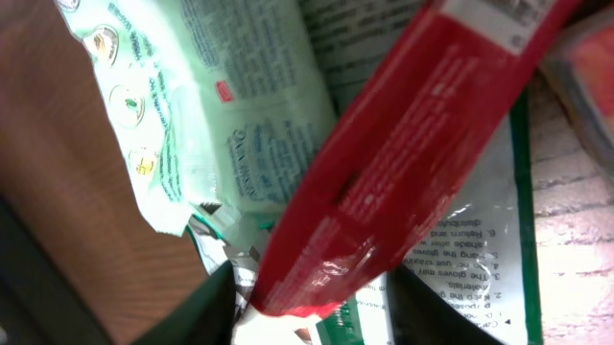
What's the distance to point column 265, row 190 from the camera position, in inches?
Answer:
3.1
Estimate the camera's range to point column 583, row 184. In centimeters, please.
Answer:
7.9
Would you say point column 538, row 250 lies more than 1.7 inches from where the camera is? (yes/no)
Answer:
yes
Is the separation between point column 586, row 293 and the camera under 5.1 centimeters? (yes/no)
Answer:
no
